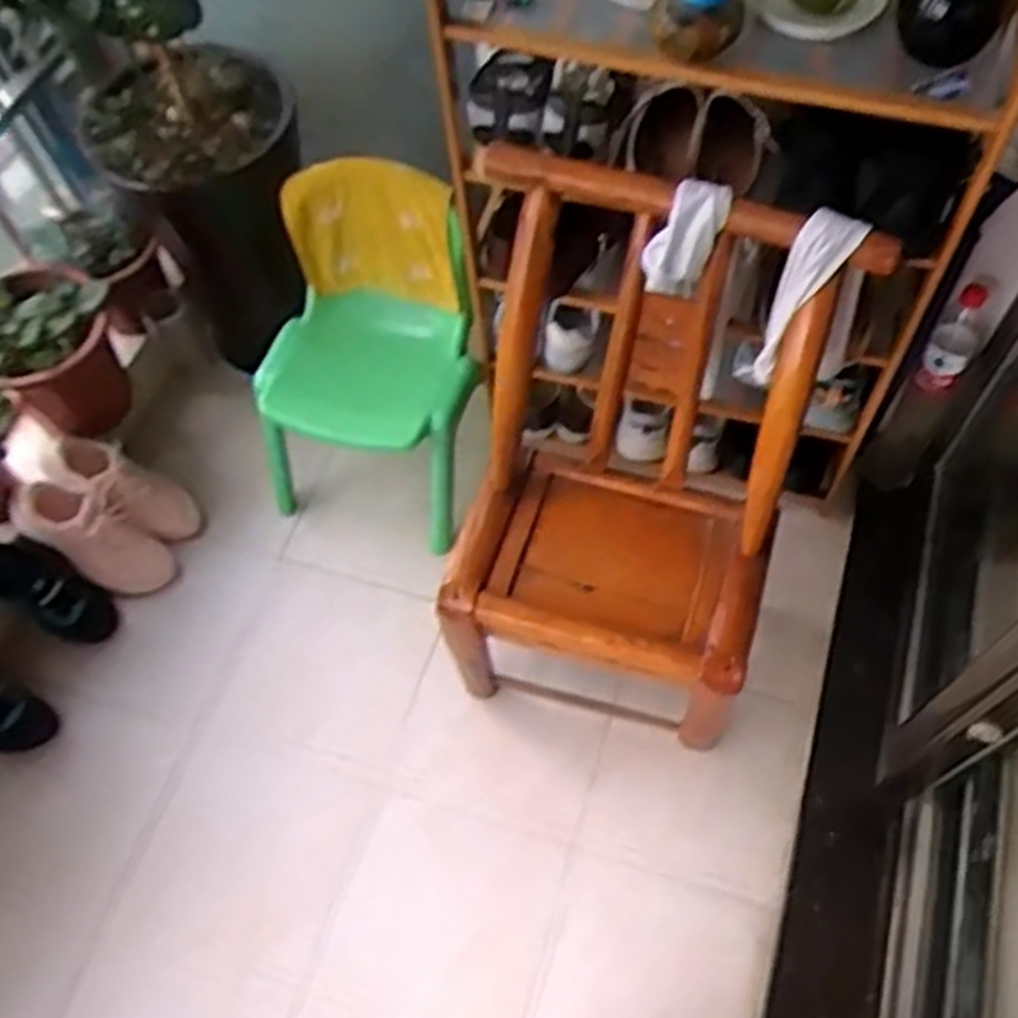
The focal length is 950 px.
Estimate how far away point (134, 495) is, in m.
1.470
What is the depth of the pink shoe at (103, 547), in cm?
146.7
